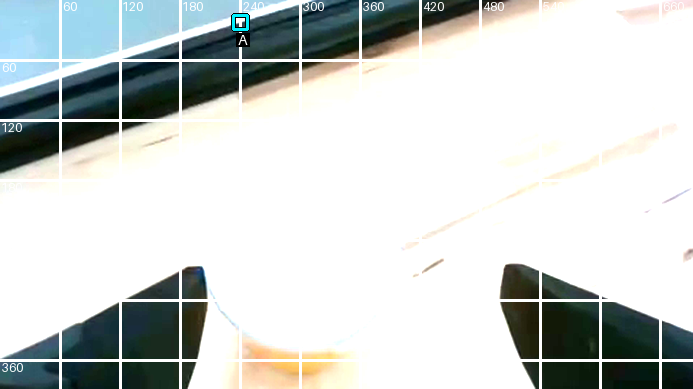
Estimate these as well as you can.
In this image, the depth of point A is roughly 21.6 cm.
